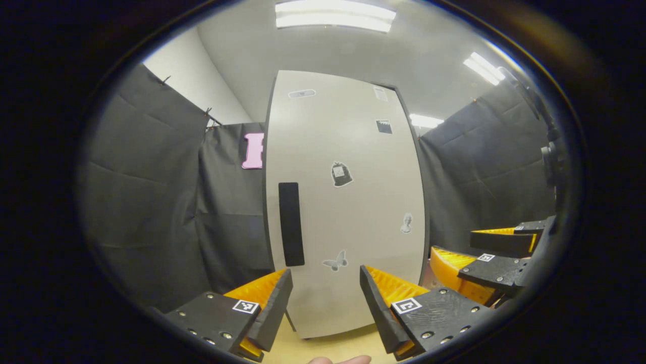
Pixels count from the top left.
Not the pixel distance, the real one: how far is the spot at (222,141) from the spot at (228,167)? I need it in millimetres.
Around 77 millimetres.
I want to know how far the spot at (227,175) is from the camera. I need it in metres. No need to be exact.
Estimated at 0.28 metres.
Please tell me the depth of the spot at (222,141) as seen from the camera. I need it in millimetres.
295 millimetres or so.
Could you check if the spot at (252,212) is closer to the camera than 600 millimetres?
yes
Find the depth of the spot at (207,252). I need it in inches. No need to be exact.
Roughly 9 inches from the viewpoint.
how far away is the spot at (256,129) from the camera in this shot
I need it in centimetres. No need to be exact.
It's 33 centimetres away.
